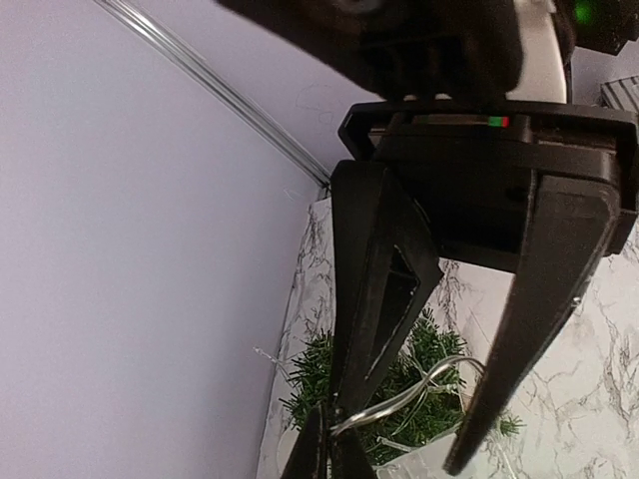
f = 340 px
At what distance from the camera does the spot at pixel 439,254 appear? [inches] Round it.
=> 5 inches
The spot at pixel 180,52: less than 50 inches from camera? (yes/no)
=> yes
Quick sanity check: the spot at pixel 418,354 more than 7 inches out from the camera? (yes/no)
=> yes
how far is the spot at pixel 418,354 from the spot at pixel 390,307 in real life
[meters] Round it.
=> 0.19 meters
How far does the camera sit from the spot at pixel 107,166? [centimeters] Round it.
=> 49 centimeters
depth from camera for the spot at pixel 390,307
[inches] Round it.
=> 5 inches
